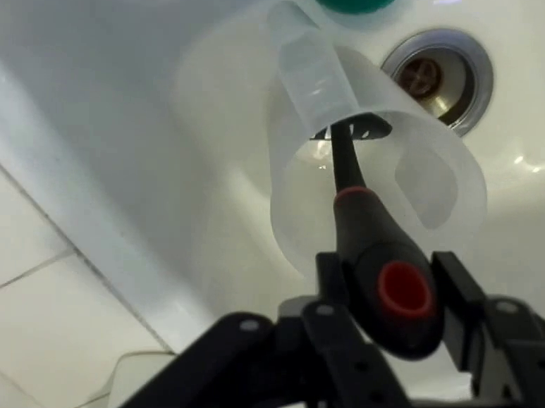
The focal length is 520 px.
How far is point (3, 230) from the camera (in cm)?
30.3
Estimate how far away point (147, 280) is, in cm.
33.1
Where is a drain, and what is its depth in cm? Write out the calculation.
Pixel: (438, 64)
Endpoints: (409, 38), (486, 106)
Size in pixels = sqrt((486 - 409)^2 + (106 - 38)^2) = 103 px
Actual size ≈ 9.7 cm
Depth = focal length * actual size / size in pixels = 520 * 9.7 / 103 = 49.0 cm
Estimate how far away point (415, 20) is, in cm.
44.3
